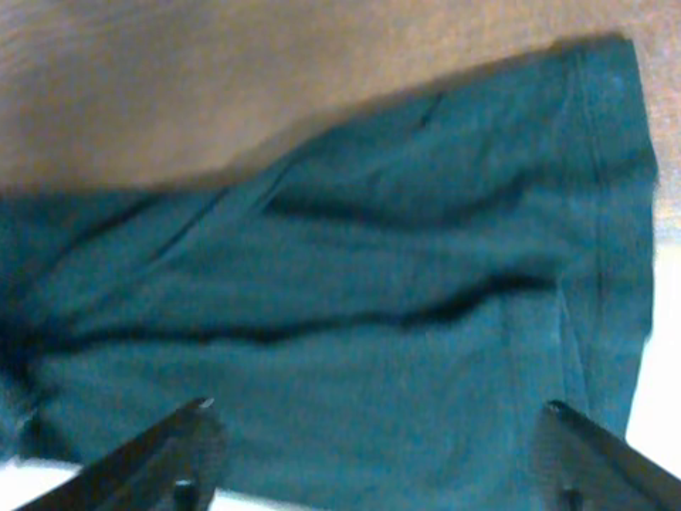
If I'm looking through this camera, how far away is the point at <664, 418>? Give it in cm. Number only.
17.0
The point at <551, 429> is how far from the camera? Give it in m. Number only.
0.085
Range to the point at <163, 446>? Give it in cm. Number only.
7.4
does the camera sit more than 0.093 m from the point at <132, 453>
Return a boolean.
False
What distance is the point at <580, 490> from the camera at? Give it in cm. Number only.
7.3
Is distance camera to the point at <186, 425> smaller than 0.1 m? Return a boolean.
True
